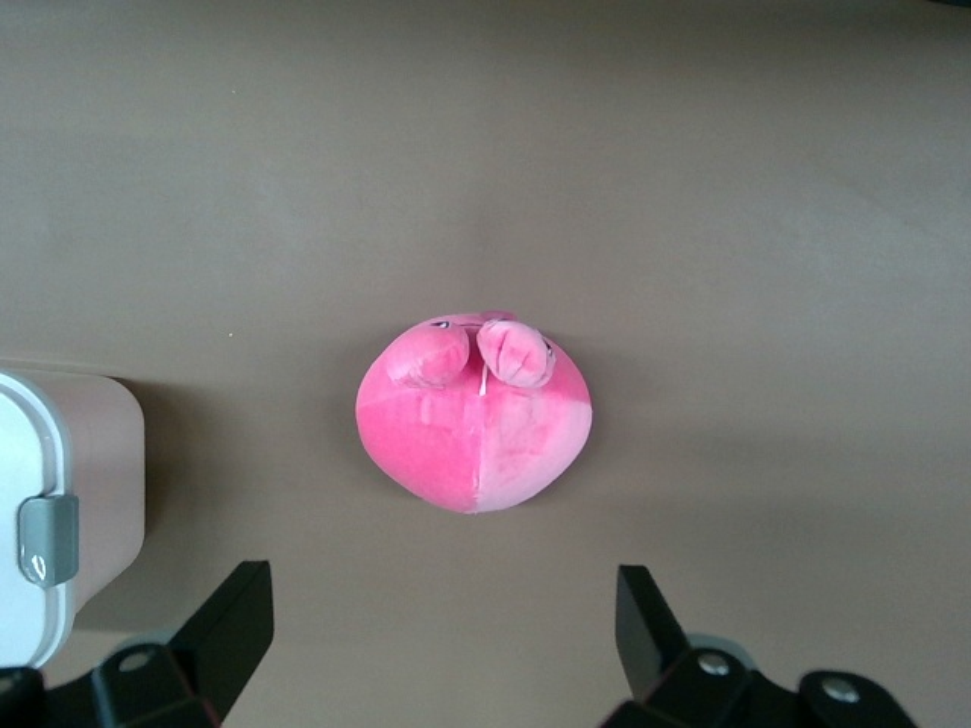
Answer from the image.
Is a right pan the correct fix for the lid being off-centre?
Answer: No
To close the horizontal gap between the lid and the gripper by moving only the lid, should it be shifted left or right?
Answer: Right
